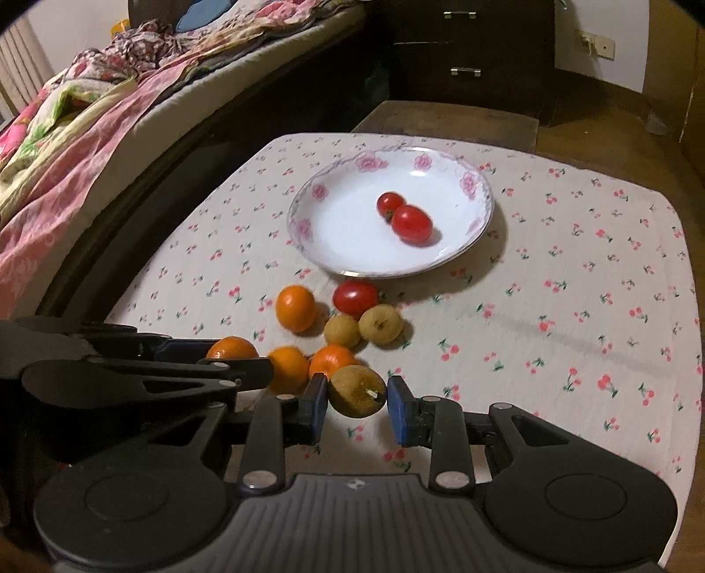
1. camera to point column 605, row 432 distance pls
16 cm
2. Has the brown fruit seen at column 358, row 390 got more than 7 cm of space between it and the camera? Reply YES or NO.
YES
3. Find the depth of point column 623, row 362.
18 cm
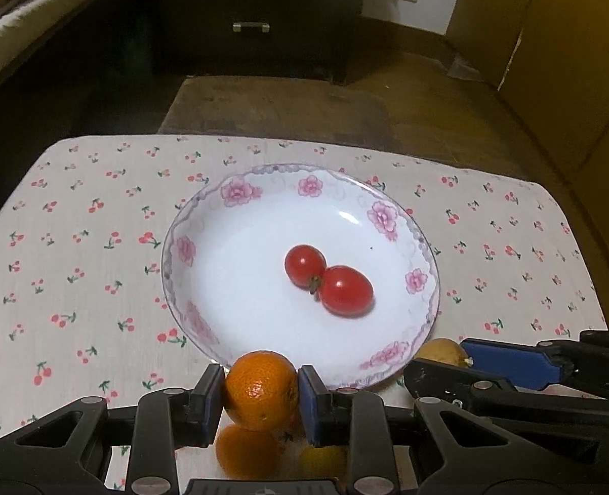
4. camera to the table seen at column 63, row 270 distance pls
25 cm
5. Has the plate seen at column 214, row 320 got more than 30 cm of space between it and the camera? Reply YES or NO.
NO
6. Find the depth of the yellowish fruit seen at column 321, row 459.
18 cm
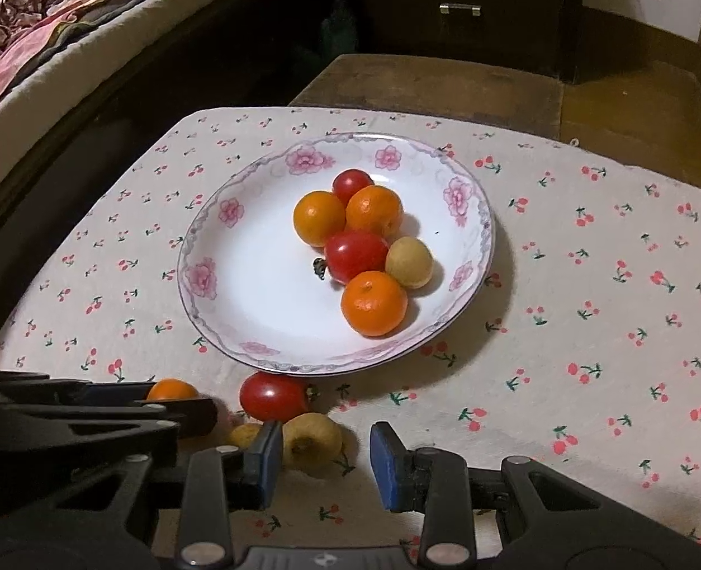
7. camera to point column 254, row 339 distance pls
22 cm
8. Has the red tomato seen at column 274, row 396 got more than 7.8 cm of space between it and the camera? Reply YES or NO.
YES
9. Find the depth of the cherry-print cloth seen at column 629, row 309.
21 cm
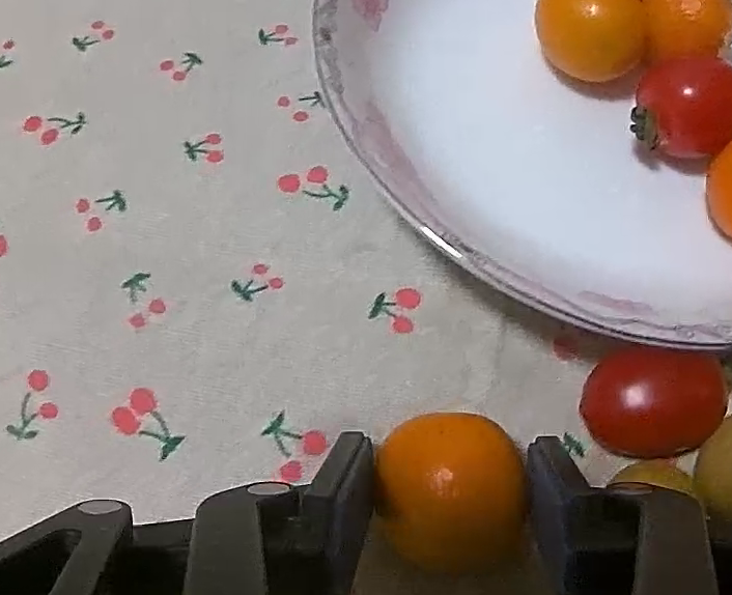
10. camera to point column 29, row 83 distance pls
22 cm
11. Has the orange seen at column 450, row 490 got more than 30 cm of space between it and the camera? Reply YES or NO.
NO
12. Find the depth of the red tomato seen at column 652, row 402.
17 cm
